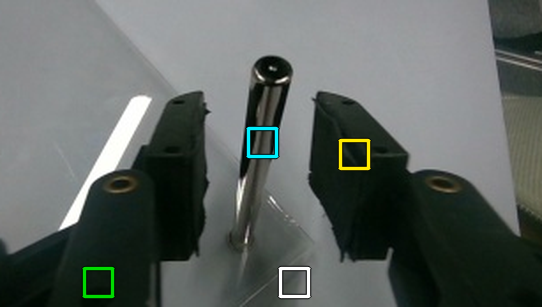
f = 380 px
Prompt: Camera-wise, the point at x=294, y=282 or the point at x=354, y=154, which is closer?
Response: the point at x=354, y=154

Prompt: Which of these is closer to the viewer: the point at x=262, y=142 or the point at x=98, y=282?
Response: the point at x=98, y=282

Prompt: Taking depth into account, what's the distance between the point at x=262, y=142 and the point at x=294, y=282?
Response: approx. 4.9 cm

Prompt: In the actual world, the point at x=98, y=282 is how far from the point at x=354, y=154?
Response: approx. 5.4 cm

